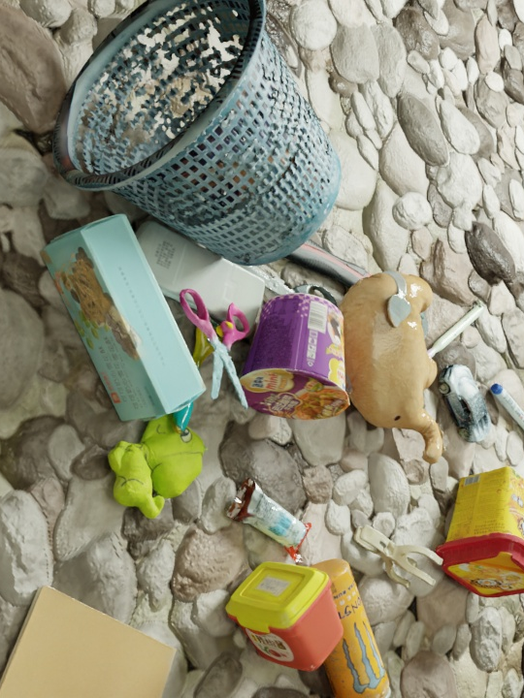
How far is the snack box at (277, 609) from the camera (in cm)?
84.3
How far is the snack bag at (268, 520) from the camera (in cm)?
88.4
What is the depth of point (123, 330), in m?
0.747
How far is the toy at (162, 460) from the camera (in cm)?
80.1
